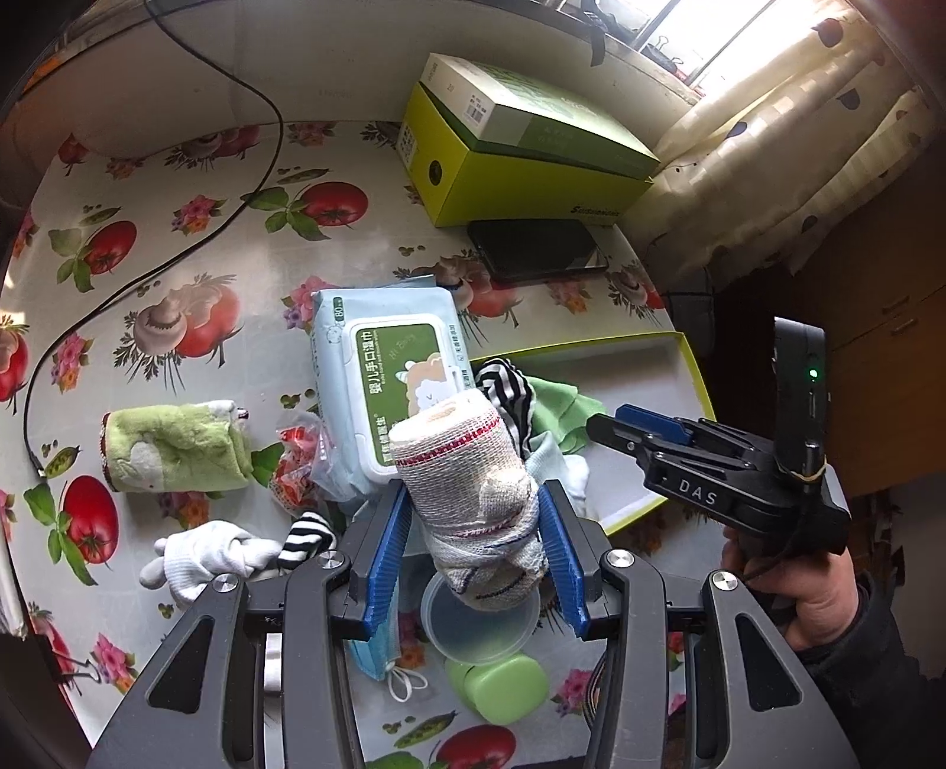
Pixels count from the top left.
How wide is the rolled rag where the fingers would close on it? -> 3.9 centimeters
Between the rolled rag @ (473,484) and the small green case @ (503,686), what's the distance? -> 15.9 centimeters
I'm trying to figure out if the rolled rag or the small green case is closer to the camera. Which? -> The rolled rag
